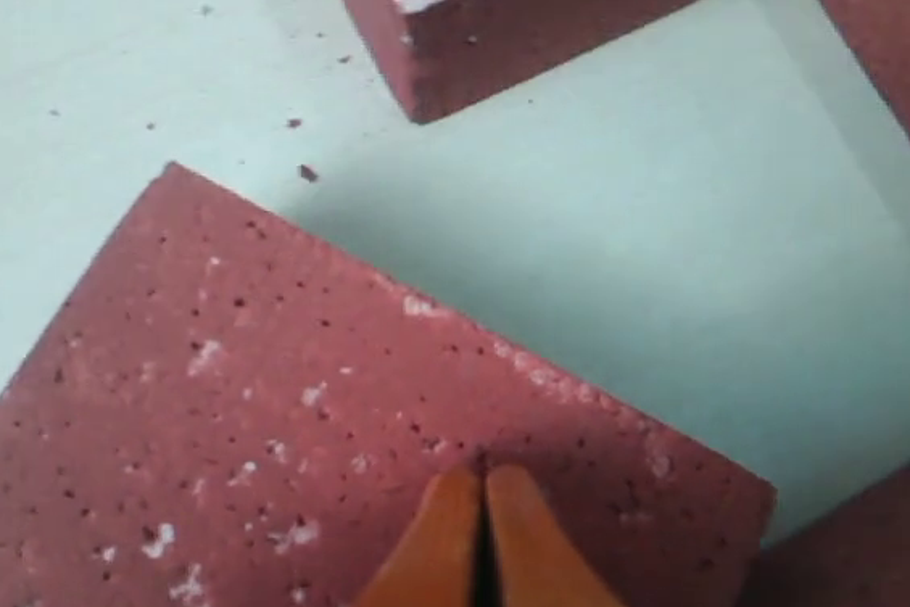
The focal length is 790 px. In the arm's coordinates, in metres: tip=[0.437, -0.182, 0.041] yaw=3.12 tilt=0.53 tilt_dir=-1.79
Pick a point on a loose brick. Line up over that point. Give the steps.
Loose brick: pixel (285, 504)
Going straight down, the gripper lands at: (454, 506)
Error right in the image ≈ -0.029 m
Error up in the image ≈ 0.004 m
Image right, in the arm's axes = (cos(yaw), sin(yaw)) = (cos(3.12), sin(3.12)) = (-1.000, 0.022)
Image up, in the arm's axes = (-sin(yaw), cos(yaw)) = (-0.022, -1.000)
Move = error right × image right + error up × image up = -0.029 × (-1.000, 0.022) + 0.004 × (-0.022, -1.000) = (0.029, -0.005) m
Target = tip + move = (0.437, -0.182) + (0.029, -0.005) = (0.466, -0.187) m
Length of the move = √(0.029² + (-0.005)²) = 0.029 m
Already lined up (within 0.02 m)? 0.029 ≥ 0.02, so no
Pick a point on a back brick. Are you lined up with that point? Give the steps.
Back brick: pixel (509, 20)
Going straight down, the gripper lands at: (454, 506)
Error right in the image ≈ 0.009 m
Error up in the image ≈ 0.100 m
Image right, in the arm's axes = (cos(yaw), sin(yaw)) = (cos(3.12), sin(3.12)) = (-1.000, 0.022)
Image up, in the arm's axes = (-sin(yaw), cos(yaw)) = (-0.022, -1.000)
Move = error right × image right + error up × image up = 0.009 × (-1.000, 0.022) + 0.100 × (-0.022, -1.000) = (-0.011, -0.100) m
Target = tip + move = (0.437, -0.182) + (-0.011, -0.100) = (0.426, -0.282) m
Length of the move = √((-0.011)² + (-0.100)²) = 0.101 m
Lined up (within 0.02 m)? 0.101 ≥ 0.02, so no
